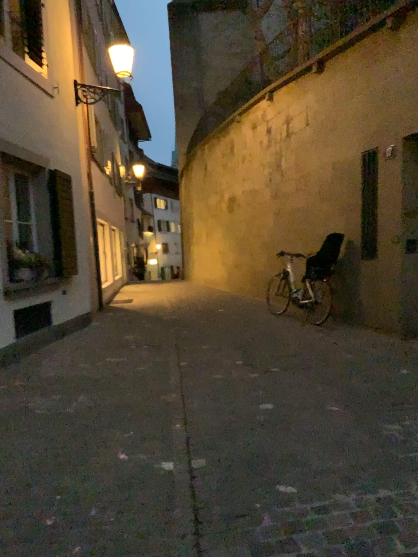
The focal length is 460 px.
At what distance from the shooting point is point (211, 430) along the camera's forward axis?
3.25 metres

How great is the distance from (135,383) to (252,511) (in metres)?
2.25

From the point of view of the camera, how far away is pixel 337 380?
162 inches

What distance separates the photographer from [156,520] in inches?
87.3

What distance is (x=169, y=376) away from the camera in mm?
4547

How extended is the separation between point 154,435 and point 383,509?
5.16ft

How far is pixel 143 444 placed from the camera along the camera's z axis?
3.08 metres

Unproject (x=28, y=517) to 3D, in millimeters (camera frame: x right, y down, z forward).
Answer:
(-865, 1182, 2230)

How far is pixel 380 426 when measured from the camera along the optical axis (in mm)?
3078

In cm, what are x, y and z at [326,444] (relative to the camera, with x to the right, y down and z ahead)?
(74, 107, 289)

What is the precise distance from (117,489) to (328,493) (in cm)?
112

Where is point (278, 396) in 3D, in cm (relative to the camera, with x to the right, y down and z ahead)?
(59, 102, 384)

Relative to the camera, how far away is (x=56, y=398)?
3.89 m

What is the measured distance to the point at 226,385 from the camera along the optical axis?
4258 mm

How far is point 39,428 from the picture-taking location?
3.30 metres
